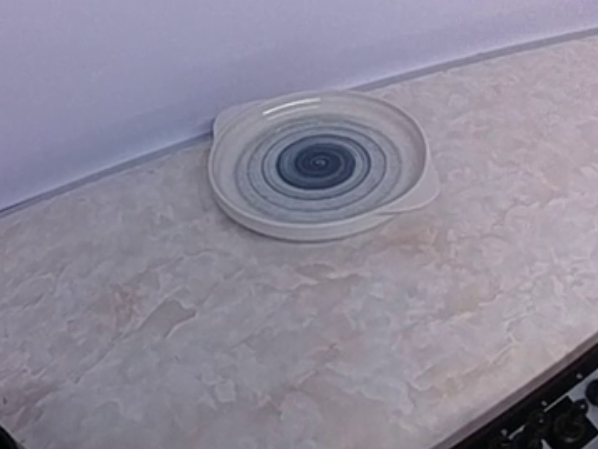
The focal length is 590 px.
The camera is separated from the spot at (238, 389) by 365 millimeters.
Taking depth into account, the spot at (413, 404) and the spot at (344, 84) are 388 millimeters apart.
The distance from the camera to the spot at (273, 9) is 543 millimeters.
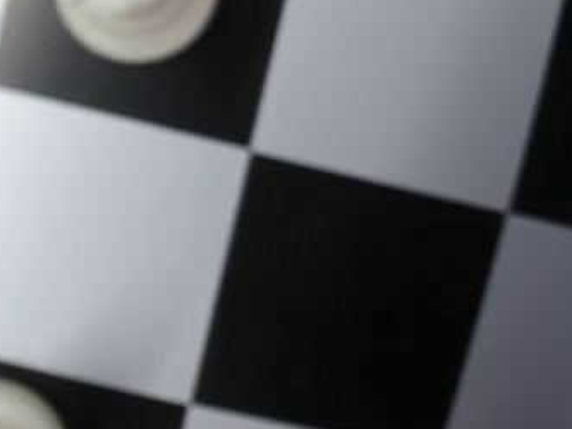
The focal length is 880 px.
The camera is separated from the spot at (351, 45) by 98 millimeters.
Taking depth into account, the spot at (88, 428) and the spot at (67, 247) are 22 millimeters apart.
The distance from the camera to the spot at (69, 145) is 99 millimeters.
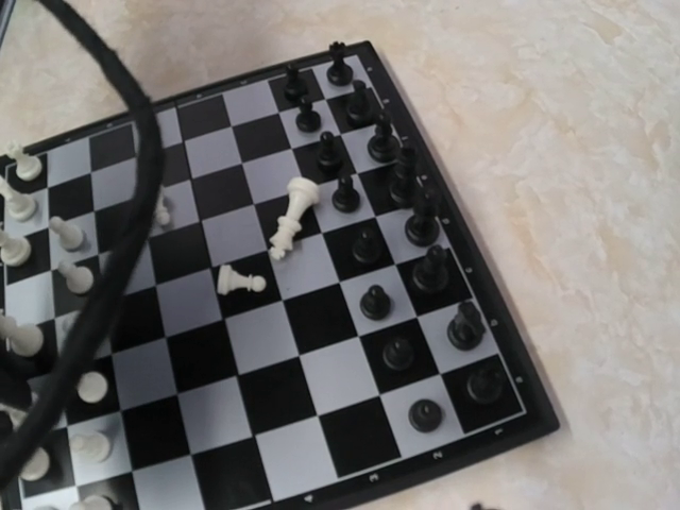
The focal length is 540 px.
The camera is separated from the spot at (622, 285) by 293 millimeters.
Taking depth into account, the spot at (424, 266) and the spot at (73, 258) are 202 millimeters apart.
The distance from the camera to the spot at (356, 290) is 283 millimeters.
